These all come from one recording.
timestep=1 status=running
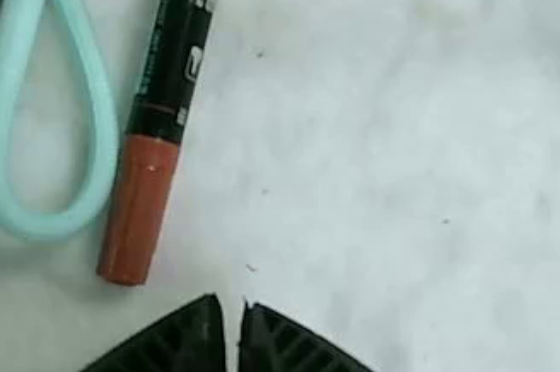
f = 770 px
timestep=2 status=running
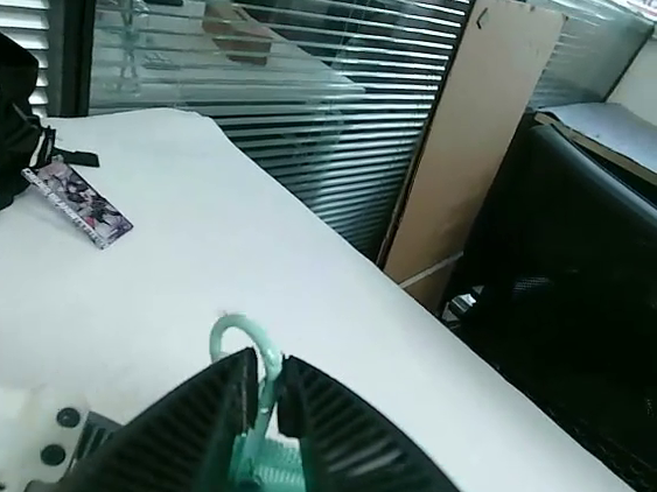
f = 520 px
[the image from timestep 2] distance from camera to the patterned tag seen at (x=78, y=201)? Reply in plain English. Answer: Looks like 20.8 in.
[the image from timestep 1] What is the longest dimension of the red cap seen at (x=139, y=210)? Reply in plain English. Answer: That's around 1.2 in.
